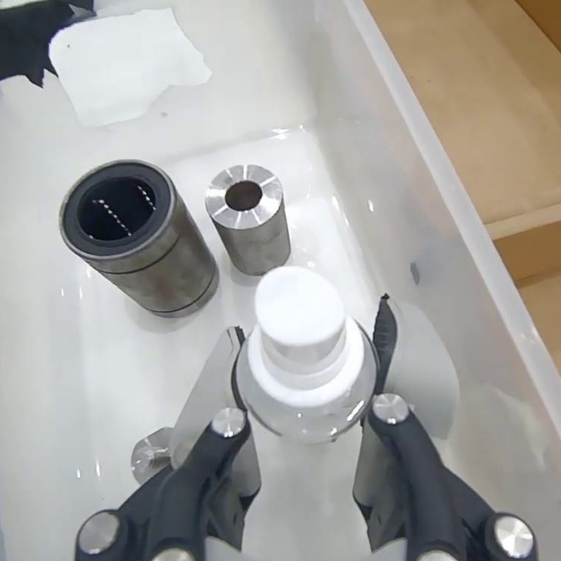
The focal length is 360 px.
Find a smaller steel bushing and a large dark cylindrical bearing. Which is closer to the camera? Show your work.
Smaller steel bushing: pixel (248, 218), depth ≈ 17.2 cm
Large dark cylindrical bearing: pixel (132, 239), depth ≈ 14.8 cm
Compare the depths: 14.8 < 17.2
Closer to the camera: large dark cylindrical bearing
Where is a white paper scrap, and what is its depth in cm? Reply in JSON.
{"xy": [132, 87], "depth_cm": 19.7}
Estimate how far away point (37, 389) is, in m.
0.20
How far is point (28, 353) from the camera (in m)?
0.20
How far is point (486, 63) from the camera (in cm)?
26.6
